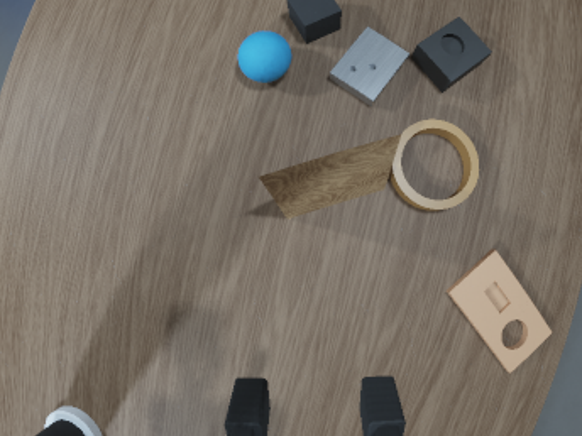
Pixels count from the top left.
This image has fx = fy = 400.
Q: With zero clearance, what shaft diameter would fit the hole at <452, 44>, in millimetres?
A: 27
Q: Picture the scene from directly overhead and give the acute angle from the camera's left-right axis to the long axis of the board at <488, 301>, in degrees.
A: 49
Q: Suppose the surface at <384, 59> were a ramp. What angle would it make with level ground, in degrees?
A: 1
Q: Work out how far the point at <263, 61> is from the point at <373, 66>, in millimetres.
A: 121
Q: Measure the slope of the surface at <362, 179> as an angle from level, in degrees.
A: 79
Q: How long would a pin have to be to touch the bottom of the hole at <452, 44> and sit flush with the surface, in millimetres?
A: 8
